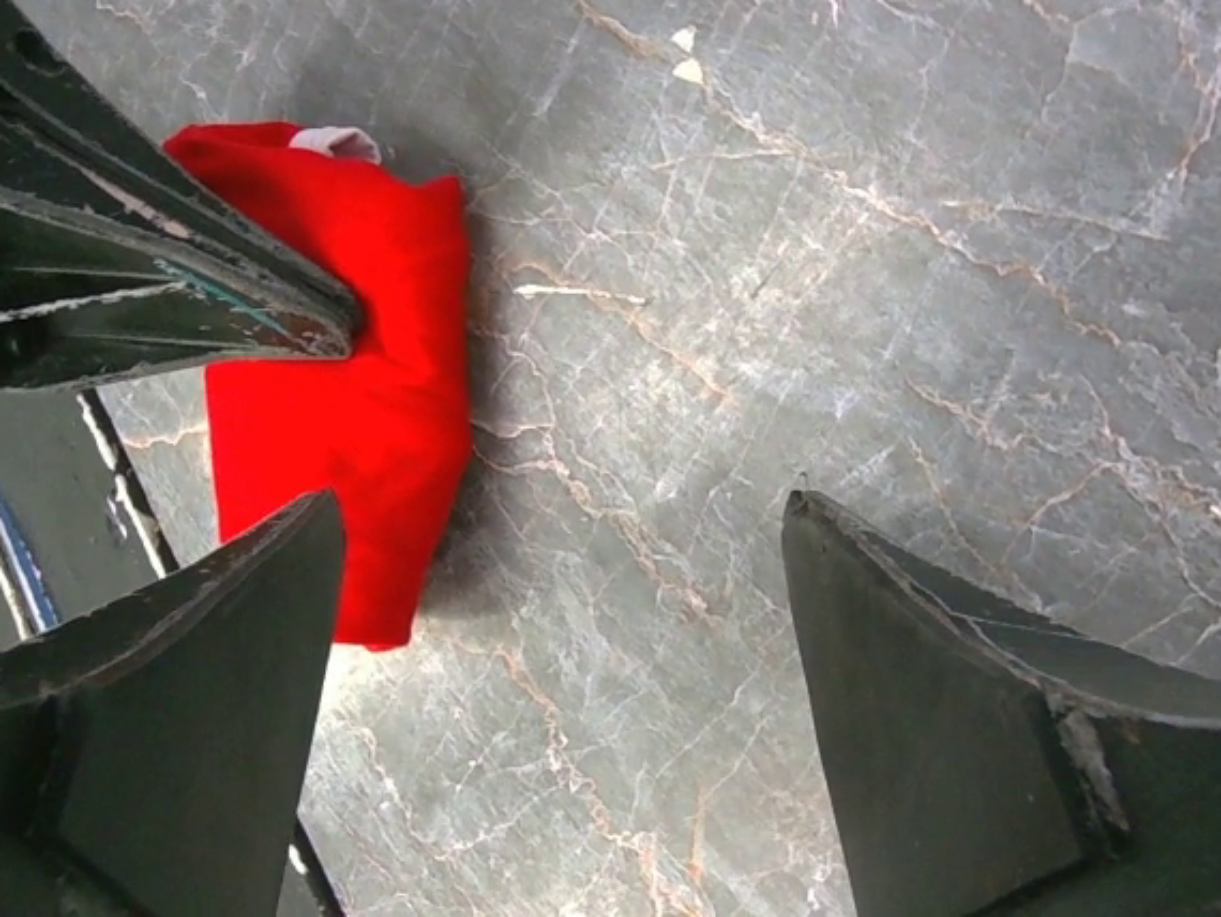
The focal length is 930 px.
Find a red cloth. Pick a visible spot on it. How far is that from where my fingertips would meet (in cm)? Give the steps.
Where the fingertips would meet: at (561, 510), depth ≈ 15.0 cm
Red cloth: at (352, 425), depth ≈ 20.5 cm
Forward = object depth - fingertip depth = 20.5 - 15.0 = 5.5 cm
Right of the fingertips ≈ -4.7 cm
Down from the fingertips ≈ -1.2 cm
Distance = sqrt(forward^2 + right^2 + down^2) = sqrt(5.5^2 + (-4.7)^2 + (-1.2)^2) = 7.3 cm
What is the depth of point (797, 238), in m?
0.184
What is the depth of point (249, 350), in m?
0.205
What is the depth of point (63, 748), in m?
0.067
